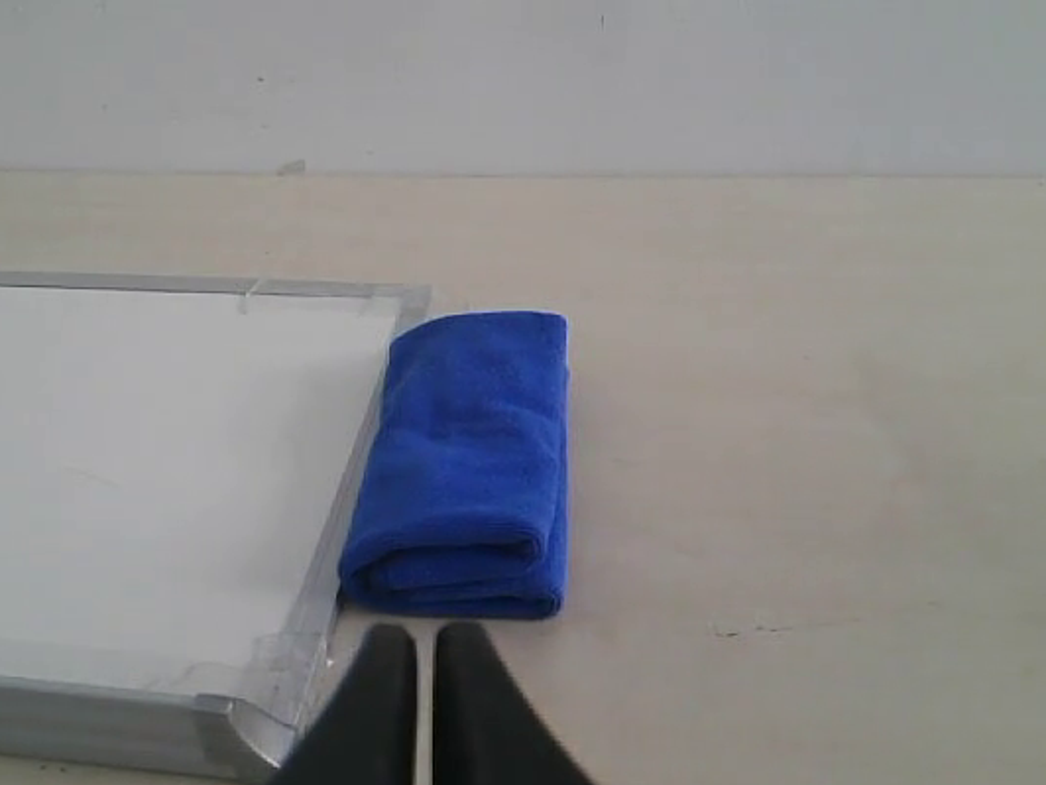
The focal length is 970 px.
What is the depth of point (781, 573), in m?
0.360
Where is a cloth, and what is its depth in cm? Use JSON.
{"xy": [470, 463], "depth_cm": 37.4}
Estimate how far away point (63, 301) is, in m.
0.565
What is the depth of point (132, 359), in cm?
50.7
